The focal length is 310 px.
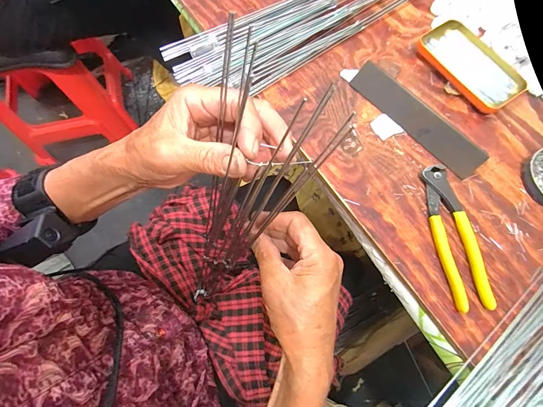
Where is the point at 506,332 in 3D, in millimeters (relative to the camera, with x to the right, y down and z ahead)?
(248, 137, 334)

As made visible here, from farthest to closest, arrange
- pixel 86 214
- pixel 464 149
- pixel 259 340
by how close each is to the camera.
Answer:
pixel 259 340 → pixel 464 149 → pixel 86 214

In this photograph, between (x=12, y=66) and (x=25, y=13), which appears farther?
(x=12, y=66)

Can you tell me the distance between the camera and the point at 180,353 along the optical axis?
371mm

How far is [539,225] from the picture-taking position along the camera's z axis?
0.371m

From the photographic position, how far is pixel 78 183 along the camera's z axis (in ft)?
0.907

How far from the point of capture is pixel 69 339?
0.228 metres

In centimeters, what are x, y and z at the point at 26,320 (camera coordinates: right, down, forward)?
(-15.7, 7.5, 20.1)

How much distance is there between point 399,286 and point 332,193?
0.134 metres

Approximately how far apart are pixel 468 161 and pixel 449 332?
0.659ft

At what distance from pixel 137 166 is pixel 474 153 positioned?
0.375 meters

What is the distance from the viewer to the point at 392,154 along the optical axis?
40.3 centimetres

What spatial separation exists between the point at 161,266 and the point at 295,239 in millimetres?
300

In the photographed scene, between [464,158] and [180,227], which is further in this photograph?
[180,227]

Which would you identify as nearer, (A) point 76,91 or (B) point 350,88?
(B) point 350,88

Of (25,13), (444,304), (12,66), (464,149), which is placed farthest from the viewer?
(12,66)

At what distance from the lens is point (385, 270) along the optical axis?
380mm

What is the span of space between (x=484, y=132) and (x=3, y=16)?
3.157ft

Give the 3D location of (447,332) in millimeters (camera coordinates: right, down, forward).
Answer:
(188, 138, 338)

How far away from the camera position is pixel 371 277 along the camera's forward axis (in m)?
0.995

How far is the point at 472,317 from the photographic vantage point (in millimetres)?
340

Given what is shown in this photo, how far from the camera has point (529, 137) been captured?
1.340 feet

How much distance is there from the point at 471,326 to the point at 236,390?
29.6cm
